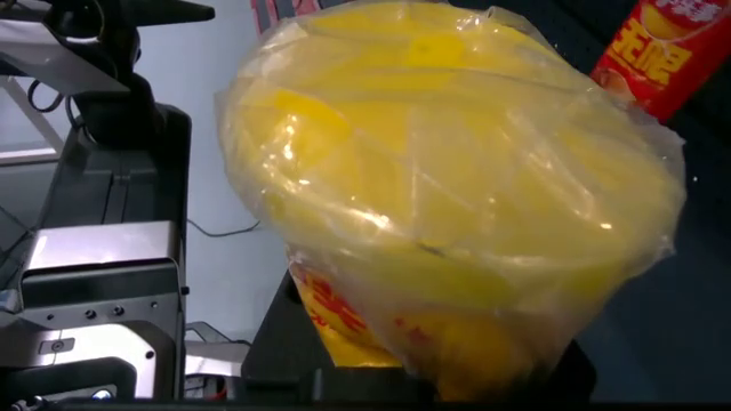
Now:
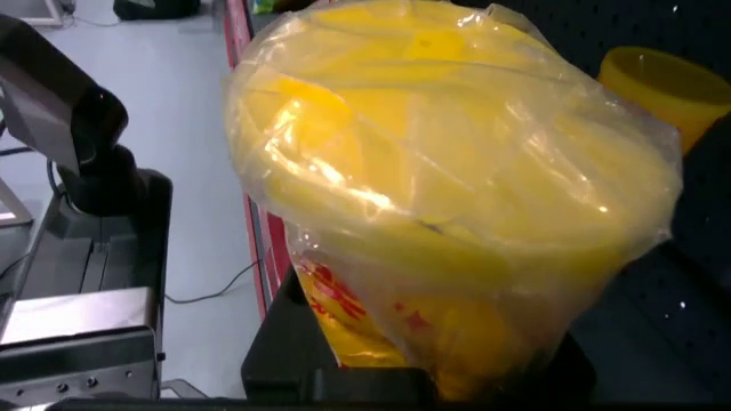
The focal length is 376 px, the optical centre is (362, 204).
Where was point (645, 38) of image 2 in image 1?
out of view
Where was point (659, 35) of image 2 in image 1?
out of view
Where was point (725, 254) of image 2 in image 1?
out of view
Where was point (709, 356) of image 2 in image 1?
out of view
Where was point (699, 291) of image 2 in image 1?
out of view
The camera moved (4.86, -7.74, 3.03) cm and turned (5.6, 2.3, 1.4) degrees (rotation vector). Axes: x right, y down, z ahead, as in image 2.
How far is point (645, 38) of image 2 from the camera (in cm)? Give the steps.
Match in image 1: out of view, so can't triangulate
Depth ≈ 32.0 cm
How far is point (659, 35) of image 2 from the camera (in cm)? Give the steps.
Match in image 1: out of view, so can't triangulate
Depth ≈ 31.1 cm
